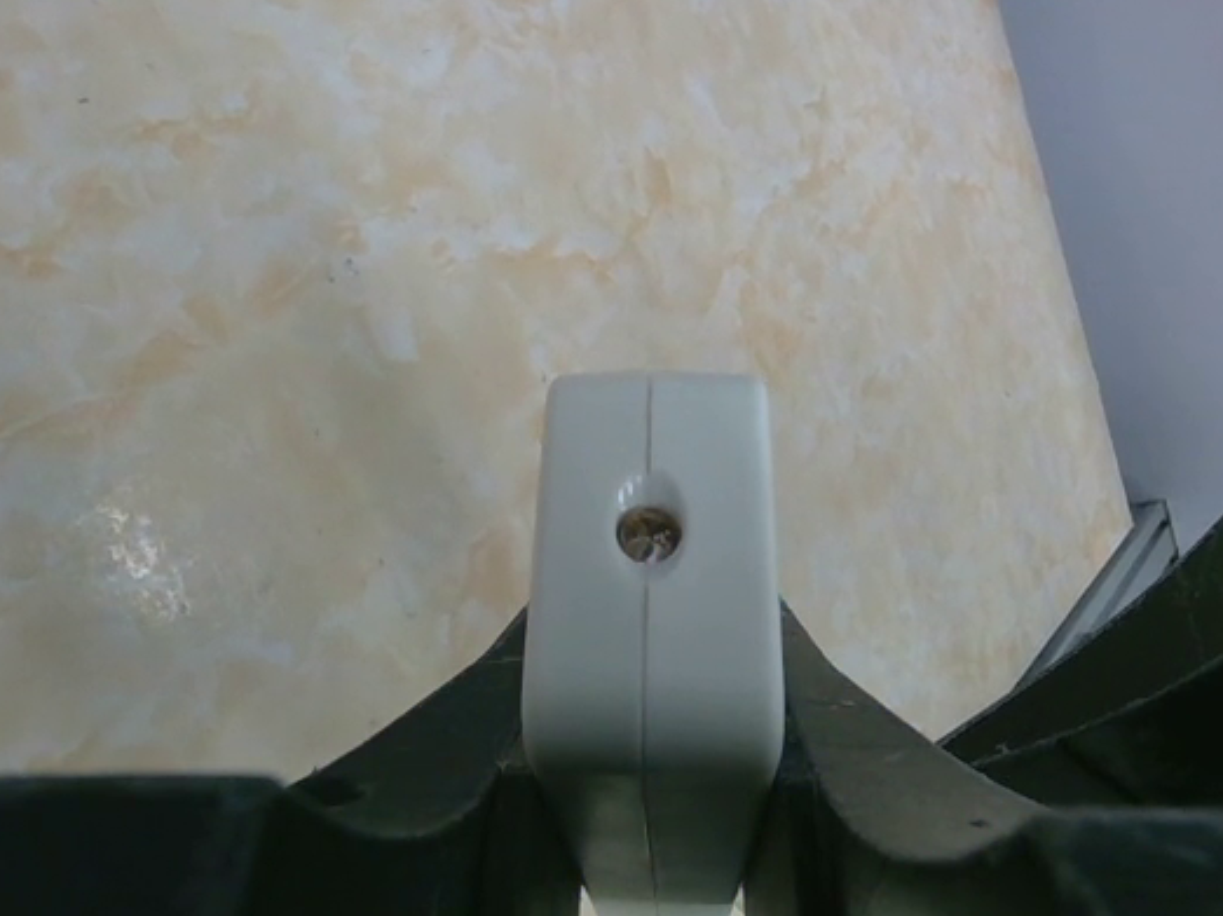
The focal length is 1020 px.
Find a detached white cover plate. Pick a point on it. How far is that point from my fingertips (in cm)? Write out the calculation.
Where the fingertips would meet: pixel (658, 607), depth ≈ 14.9 cm
Detached white cover plate: pixel (652, 638), depth ≈ 8.3 cm
Ahead = object depth − fingertip depth = 8.3 − 14.9 = -6.6 cm
Right of the fingertips ≈ -0.1 cm
Down from the fingertips ≈ -0.6 cm
Straight-line distance = √(ahead² + right² + down²) = √((-6.6)² + (-0.1)² + (-0.6)²) = 6.6 cm
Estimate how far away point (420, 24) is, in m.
0.287
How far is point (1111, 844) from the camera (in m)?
0.033
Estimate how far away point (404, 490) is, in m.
0.260
